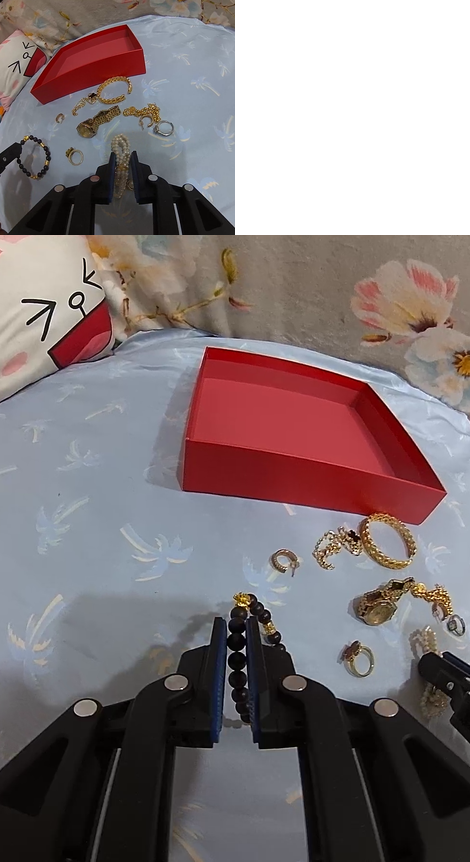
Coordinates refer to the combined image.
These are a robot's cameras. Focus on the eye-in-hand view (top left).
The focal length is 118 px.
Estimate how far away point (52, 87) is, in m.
0.191
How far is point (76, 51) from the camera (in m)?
0.328
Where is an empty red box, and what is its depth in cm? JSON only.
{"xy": [92, 56], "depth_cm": 28.0}
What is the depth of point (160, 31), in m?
0.276
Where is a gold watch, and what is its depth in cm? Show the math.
Position in the image: (96, 121)
Edge pixels: (79, 134), (120, 109)
Apparent size = √((120 − 79)² + (134 − 109)²) = 48 px
Real size ≈ 6.4 cm
Distance = focal length × real size ÷ apparent size = 118 × 6.4 ÷ 48 = 15.7 cm
